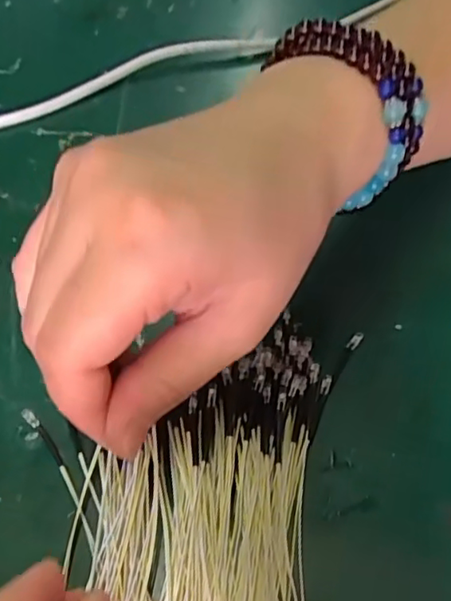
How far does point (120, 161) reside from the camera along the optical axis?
142 millimetres

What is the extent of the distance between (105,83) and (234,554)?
247mm

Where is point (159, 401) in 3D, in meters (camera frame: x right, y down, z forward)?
(-0.019, 0.030, 0.158)

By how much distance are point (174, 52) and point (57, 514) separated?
9.55 inches

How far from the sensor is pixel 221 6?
364 mm

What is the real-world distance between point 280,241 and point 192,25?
0.235m

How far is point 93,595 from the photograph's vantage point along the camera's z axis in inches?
5.44

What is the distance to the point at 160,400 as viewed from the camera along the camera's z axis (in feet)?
0.517

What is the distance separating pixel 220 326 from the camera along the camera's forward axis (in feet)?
0.529

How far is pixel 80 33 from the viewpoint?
352 mm

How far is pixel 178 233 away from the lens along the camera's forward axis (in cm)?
13.6

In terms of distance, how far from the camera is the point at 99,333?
0.455ft

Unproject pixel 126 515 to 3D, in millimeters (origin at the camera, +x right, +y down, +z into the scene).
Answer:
(-37, 80, 197)

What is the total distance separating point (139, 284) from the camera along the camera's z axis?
13.6 cm

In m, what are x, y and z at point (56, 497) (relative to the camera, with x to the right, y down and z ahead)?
(-0.066, 0.077, 0.206)
